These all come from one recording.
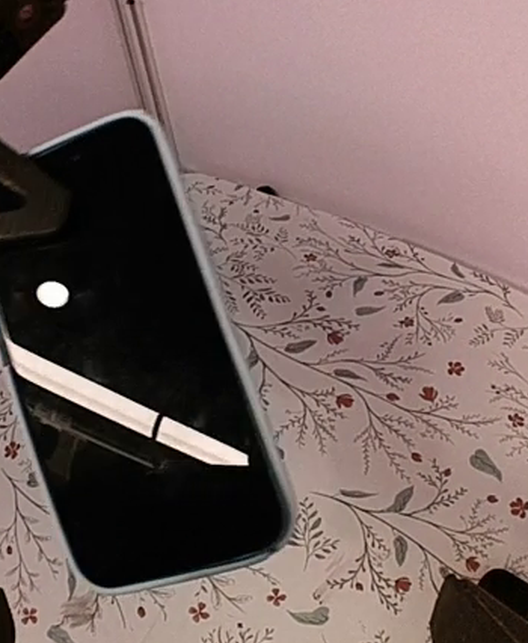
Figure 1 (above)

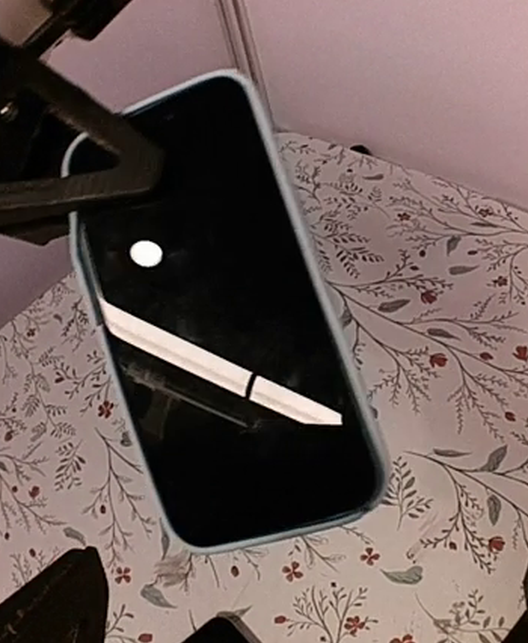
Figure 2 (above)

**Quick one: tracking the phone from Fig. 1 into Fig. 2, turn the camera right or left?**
right

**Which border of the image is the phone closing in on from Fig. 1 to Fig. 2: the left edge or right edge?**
right edge

